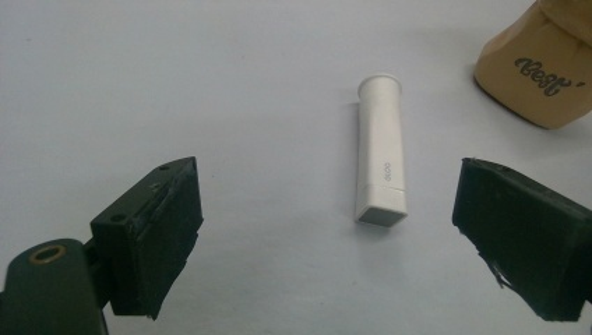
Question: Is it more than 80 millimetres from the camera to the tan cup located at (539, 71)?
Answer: yep

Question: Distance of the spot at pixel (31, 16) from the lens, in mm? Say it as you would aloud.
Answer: one hundred ninety-four millimetres

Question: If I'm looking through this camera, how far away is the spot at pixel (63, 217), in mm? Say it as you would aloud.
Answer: one hundred twenty-eight millimetres

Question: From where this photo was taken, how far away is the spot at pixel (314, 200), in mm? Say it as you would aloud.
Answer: one hundred fifty-four millimetres

